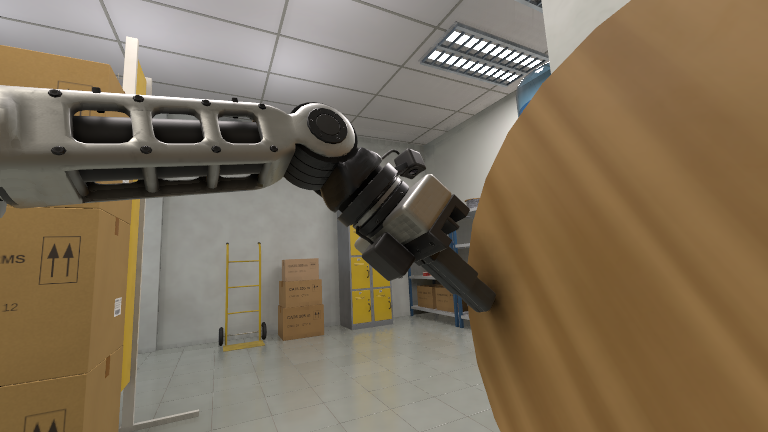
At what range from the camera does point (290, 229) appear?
439.1 centimetres

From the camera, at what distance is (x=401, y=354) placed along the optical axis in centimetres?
293.7

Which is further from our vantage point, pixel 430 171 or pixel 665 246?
pixel 430 171

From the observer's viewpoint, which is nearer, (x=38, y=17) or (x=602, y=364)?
(x=602, y=364)

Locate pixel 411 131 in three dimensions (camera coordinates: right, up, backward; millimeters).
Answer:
(419, 1289, -4967)

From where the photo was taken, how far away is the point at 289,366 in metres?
2.75

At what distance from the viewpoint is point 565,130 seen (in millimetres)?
255

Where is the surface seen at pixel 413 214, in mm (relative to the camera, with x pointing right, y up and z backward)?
(22, 1, -246)

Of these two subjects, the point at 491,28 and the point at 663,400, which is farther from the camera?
the point at 491,28

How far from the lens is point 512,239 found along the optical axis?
0.30m

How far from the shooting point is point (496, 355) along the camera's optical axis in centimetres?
31.4

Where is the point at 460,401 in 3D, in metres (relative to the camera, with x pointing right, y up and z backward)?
(0.449, -1.090, -1.913)

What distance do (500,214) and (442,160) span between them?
16.267 feet

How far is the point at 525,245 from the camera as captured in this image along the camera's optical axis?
28.7 cm

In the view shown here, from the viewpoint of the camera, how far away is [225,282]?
395.0cm

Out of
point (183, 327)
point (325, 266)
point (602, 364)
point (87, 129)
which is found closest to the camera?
point (87, 129)

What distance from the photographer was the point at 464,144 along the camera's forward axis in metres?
4.67

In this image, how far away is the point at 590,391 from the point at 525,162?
18.3cm

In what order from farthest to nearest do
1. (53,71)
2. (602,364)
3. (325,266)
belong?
(325,266)
(53,71)
(602,364)

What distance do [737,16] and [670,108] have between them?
49 millimetres

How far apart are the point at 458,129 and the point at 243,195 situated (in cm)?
313.3

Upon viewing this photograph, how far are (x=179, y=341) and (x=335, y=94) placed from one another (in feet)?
10.86

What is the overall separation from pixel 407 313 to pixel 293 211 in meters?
2.30
